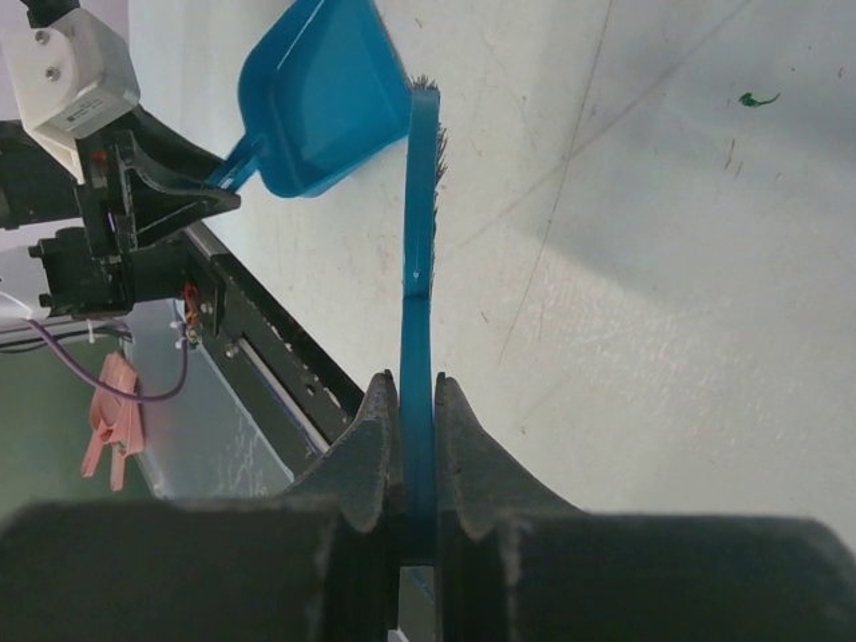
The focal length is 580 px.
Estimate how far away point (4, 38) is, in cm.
25.2
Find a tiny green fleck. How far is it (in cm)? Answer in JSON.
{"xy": [746, 99], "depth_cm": 19.8}
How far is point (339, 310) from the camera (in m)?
0.43
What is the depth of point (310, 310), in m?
0.46
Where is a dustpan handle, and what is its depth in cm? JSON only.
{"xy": [236, 170], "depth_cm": 39.7}
